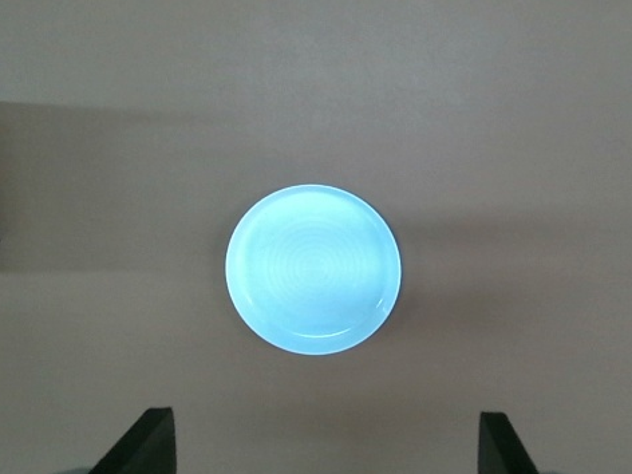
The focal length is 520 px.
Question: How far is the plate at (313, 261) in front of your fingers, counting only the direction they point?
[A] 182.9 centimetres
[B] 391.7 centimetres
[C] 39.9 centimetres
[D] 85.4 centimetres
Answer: C

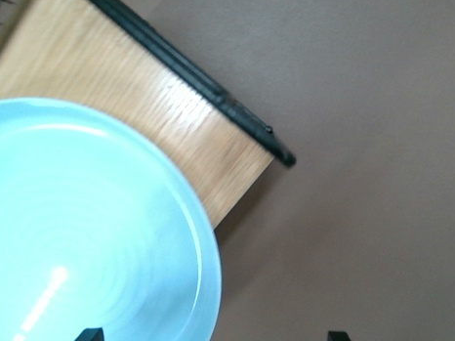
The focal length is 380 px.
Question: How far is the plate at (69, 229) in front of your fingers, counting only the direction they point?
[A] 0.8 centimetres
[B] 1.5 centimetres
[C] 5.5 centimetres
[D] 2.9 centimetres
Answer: C

